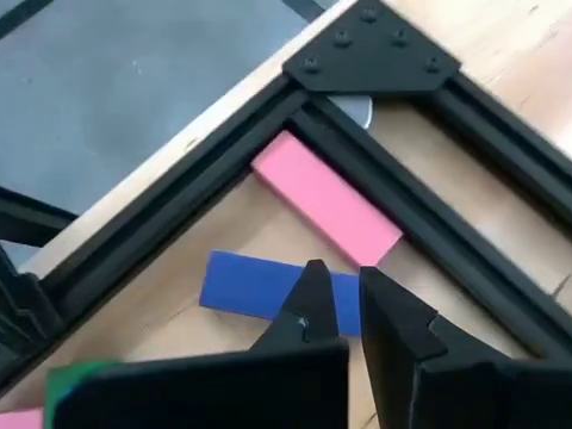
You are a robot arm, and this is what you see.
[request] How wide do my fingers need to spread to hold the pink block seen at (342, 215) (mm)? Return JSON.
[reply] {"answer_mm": 24}
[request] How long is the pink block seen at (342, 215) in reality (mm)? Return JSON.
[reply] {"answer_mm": 73}
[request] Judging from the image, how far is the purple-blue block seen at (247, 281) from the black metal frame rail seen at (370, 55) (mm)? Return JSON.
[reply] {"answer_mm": 120}
